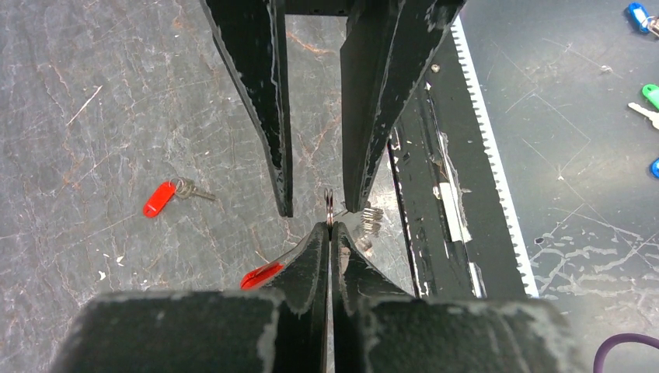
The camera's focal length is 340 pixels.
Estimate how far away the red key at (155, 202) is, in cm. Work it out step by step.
Real span ≈ 4.9 cm
Edges: (145, 215), (172, 183)
Span in the image = √((172 − 145)² + (215 − 183)²) = 42 px
Distance from the camera = focal length × real span / span in the image = 340 × 4.9 / 42 = 39.7 cm
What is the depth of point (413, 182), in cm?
40.1
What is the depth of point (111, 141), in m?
0.429
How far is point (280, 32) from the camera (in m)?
0.083
